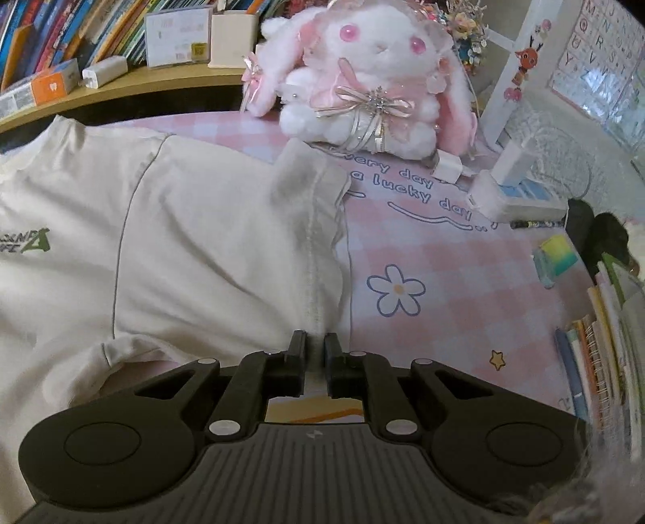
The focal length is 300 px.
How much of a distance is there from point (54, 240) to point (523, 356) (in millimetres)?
380

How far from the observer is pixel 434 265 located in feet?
0.730

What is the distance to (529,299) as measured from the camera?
223 mm

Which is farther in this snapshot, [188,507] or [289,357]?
[289,357]

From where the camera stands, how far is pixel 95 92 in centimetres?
25.0

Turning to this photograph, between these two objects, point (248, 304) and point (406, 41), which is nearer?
point (248, 304)

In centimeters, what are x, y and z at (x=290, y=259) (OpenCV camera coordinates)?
(-1.3, -0.7, 18.6)

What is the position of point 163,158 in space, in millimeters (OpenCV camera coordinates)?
(-134, -101, 236)

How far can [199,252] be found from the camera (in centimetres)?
19.0

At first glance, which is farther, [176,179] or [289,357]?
[176,179]

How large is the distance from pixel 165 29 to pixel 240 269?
32.2 cm

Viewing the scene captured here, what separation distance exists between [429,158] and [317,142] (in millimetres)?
117

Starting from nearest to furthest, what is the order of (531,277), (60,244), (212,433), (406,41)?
(212,433), (60,244), (406,41), (531,277)

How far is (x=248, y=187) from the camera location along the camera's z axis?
0.747 feet

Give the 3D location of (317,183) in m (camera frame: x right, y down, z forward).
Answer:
(0.005, -0.069, 0.234)

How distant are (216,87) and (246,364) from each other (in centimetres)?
35.1

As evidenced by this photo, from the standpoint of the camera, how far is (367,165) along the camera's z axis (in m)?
0.278

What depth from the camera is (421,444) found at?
0.173 ft

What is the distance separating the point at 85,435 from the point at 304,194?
20.8cm

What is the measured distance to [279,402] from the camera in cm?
15.1

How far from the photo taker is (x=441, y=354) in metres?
0.182

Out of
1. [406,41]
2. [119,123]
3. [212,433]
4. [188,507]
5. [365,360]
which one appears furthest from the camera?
[119,123]

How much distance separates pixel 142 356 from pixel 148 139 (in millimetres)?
222
